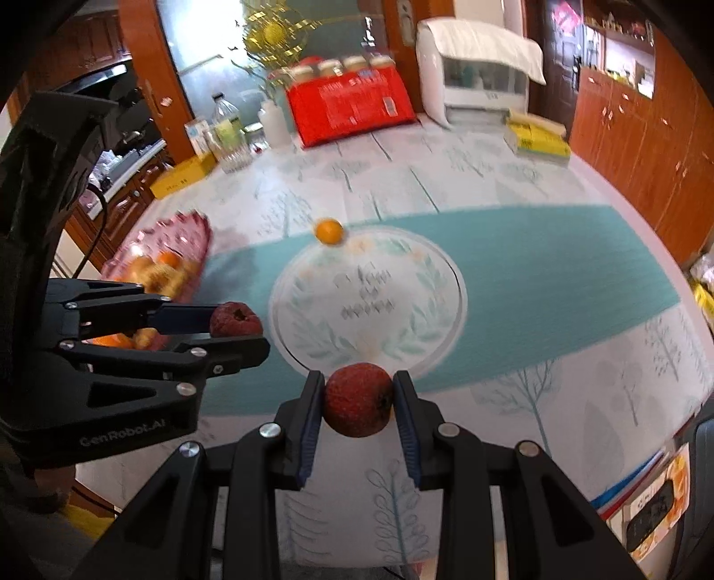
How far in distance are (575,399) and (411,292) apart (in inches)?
7.67

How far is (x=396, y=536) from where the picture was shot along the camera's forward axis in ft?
0.47

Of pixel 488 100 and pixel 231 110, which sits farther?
pixel 231 110

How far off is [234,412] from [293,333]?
9.6cm

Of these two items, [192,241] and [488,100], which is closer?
[192,241]

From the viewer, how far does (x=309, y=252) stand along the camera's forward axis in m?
0.32

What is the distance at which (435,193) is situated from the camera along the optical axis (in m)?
0.36

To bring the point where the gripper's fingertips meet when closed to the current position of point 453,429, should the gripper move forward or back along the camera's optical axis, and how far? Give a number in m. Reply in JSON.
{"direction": "back", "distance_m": 0.056}

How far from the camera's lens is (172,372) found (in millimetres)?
86

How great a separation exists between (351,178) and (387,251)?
0.635 feet

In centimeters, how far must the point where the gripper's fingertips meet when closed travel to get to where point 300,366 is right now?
12.2

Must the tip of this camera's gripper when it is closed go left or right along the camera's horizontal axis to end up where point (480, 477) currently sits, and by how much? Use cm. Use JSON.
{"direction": "right", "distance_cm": 2.9}

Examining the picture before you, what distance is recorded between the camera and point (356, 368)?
0.11 meters

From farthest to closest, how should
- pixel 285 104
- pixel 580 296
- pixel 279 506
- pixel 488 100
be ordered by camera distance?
pixel 285 104, pixel 488 100, pixel 580 296, pixel 279 506

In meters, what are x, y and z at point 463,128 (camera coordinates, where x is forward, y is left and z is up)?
(0.519, -0.255, 0.430)

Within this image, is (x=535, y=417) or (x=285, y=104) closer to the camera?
(x=535, y=417)

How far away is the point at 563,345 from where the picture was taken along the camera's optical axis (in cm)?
20.7

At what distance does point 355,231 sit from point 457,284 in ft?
0.47

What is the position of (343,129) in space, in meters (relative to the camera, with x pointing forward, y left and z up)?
(0.512, 0.032, 0.393)

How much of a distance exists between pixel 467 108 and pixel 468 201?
34.3 centimetres

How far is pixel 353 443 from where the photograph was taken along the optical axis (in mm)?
193

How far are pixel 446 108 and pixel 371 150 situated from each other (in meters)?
0.22

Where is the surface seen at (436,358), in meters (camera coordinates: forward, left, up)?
(0.225, -0.067, -0.044)

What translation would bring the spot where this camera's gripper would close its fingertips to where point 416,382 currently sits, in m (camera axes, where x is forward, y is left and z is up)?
(0.086, -0.047, -0.026)

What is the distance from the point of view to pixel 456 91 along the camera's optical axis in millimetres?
429

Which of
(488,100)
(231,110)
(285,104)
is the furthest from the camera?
(285,104)

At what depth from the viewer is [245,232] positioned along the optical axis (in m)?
0.38
